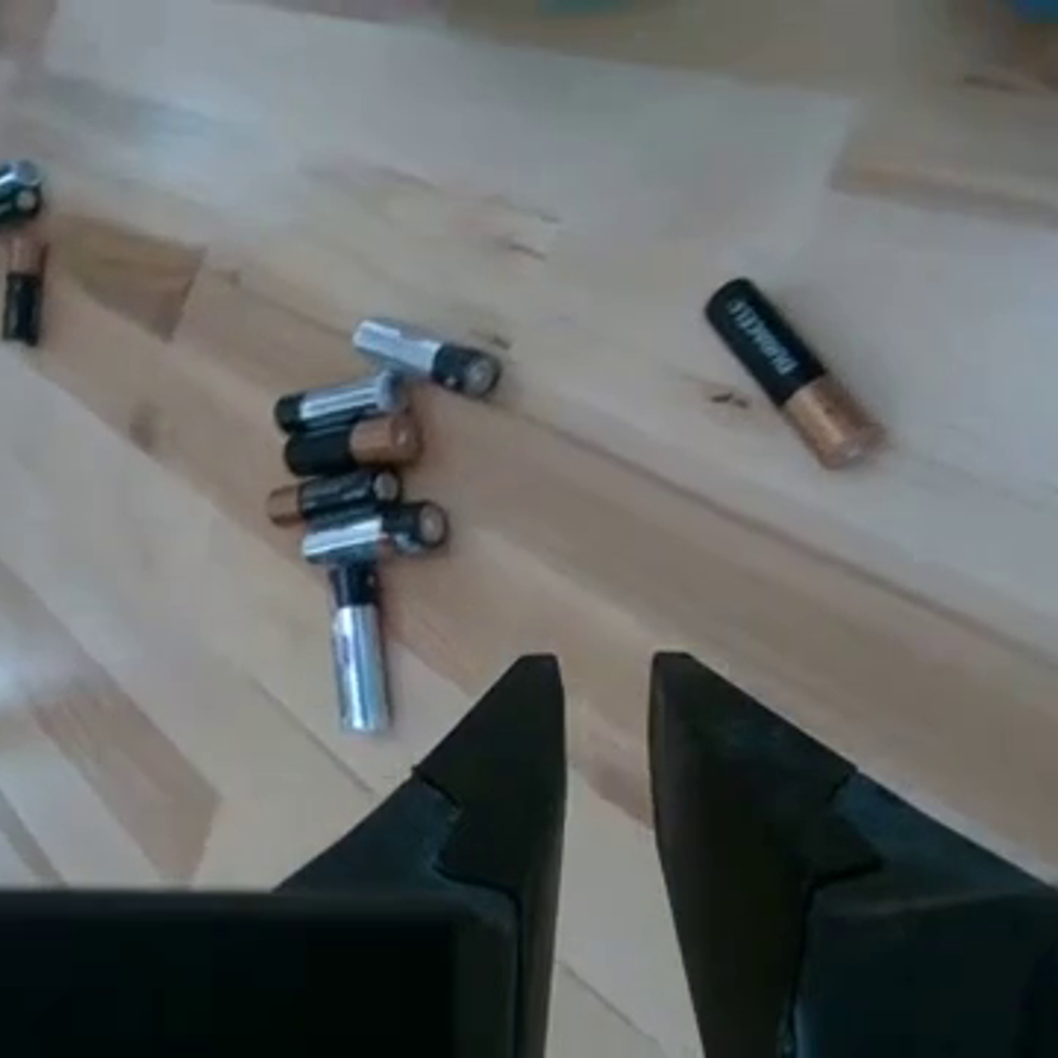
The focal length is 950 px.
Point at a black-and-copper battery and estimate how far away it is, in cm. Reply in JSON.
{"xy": [836, 427], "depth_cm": 20.0}
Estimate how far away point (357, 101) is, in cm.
31.7
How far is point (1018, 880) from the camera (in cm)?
6.1
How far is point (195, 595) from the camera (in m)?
0.352
